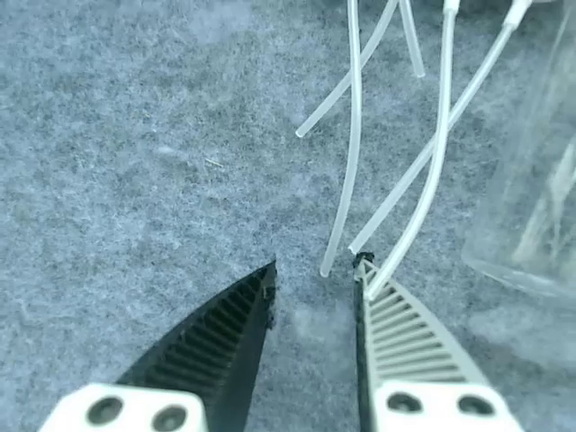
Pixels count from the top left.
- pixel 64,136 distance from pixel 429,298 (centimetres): 13.7
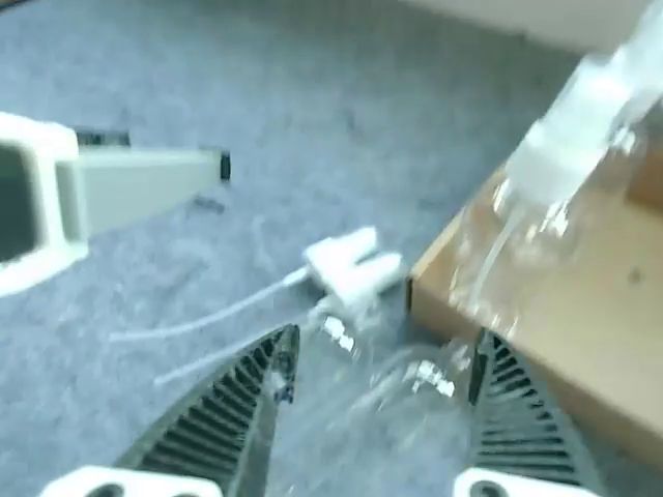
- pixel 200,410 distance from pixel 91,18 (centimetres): 50.8
